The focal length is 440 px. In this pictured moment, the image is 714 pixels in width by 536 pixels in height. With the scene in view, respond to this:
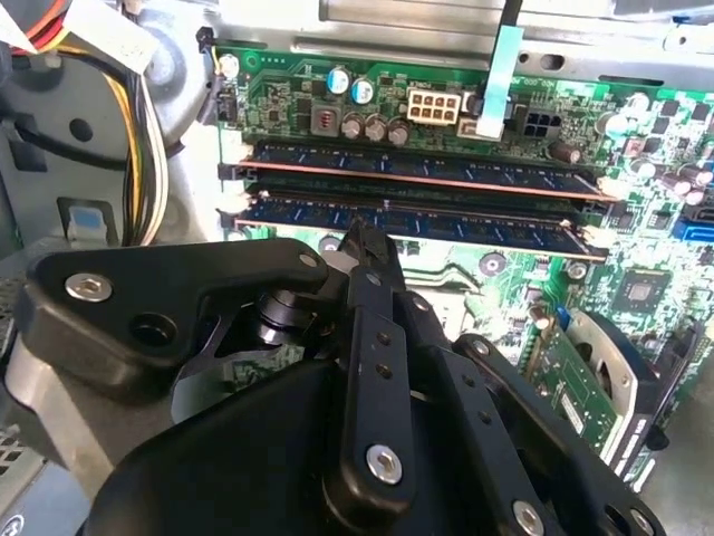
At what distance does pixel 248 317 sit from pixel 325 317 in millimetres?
19

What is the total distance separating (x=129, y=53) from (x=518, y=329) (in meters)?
0.20

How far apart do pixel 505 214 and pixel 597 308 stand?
2.98 inches

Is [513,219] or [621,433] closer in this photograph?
[621,433]

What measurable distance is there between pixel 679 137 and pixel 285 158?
156 mm

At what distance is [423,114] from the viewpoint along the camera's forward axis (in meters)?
0.17

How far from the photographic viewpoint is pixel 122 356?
0.06m

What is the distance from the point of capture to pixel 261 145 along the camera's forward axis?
0.568 ft

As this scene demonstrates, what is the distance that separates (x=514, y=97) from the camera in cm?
17.0

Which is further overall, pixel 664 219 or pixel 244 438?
pixel 664 219

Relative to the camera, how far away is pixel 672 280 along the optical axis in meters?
0.20

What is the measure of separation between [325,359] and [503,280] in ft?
0.44

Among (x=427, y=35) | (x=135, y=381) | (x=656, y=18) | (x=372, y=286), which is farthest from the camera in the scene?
(x=427, y=35)

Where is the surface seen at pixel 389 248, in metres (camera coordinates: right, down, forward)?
(0.011, -0.006, 0.147)

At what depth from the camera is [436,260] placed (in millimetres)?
204

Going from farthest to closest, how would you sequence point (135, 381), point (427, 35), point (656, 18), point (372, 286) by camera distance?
point (427, 35) > point (656, 18) > point (372, 286) > point (135, 381)

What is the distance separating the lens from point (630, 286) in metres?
0.20

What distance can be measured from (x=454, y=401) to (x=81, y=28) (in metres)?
0.16

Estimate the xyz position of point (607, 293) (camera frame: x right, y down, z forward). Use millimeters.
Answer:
(120, 12, 208)

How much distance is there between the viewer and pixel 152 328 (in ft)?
0.23

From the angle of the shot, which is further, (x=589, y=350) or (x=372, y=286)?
(x=589, y=350)

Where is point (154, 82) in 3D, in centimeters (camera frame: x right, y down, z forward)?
(-8.5, -7.8, 18.4)

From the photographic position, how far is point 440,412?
8.6 centimetres
